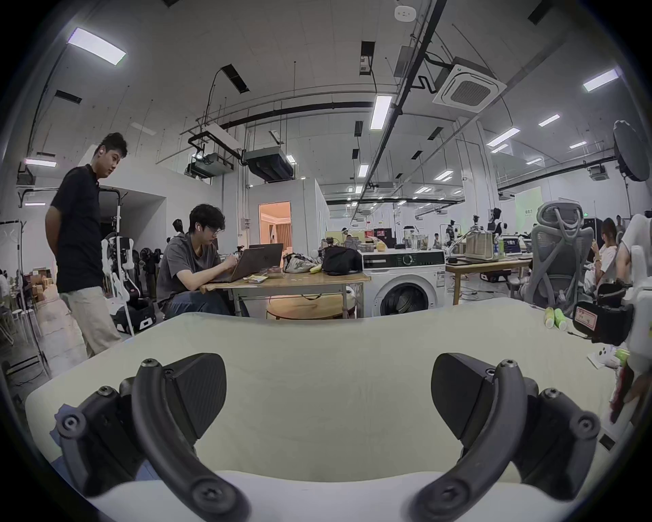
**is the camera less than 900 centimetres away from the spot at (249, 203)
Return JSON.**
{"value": true}

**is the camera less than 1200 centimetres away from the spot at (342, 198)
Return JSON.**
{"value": true}

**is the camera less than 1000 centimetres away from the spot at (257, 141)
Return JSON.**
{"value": true}

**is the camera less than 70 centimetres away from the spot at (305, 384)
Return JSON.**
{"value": true}

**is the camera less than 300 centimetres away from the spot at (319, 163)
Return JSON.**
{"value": false}

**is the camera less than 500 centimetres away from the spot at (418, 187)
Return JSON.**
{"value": false}

